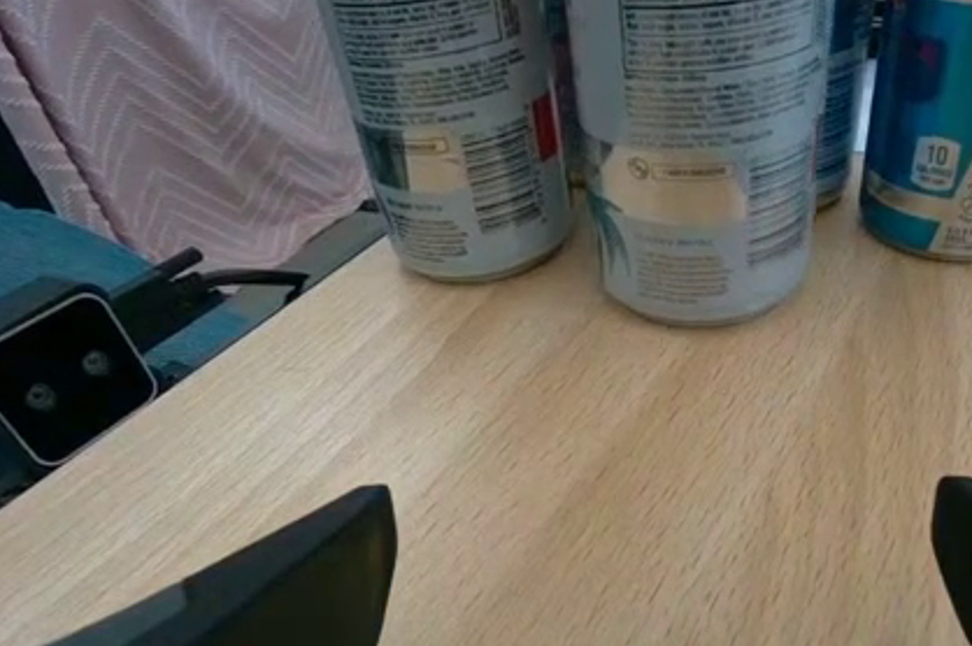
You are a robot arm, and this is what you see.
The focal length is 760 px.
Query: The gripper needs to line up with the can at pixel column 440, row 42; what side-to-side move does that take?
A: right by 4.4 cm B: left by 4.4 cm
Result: B
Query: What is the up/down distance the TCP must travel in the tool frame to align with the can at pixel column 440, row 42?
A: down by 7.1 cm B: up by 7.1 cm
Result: B
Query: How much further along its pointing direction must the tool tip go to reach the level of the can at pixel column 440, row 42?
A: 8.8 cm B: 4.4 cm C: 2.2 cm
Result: A
